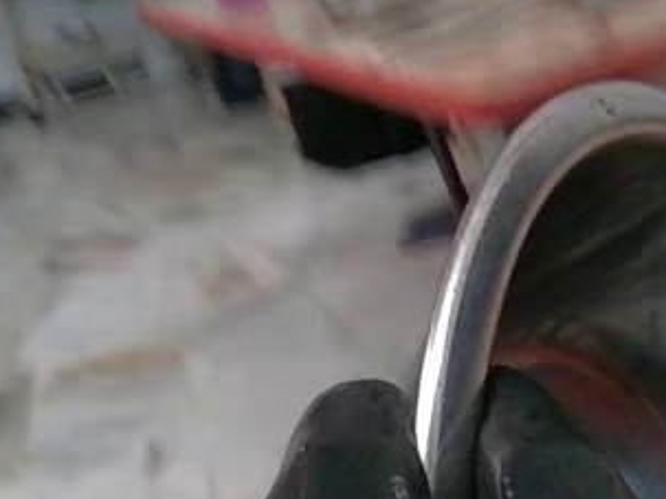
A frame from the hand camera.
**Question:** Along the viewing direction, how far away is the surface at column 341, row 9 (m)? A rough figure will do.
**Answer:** 0.81 m.

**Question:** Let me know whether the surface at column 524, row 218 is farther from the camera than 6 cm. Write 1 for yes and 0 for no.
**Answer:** 1

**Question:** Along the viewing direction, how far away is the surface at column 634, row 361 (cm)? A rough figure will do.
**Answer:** 17 cm.

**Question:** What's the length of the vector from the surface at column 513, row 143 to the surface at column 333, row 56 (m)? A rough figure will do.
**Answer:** 0.64 m.

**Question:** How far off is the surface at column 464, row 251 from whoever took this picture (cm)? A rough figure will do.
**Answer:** 9 cm.

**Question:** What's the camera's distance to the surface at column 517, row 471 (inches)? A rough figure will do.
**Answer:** 3 in.

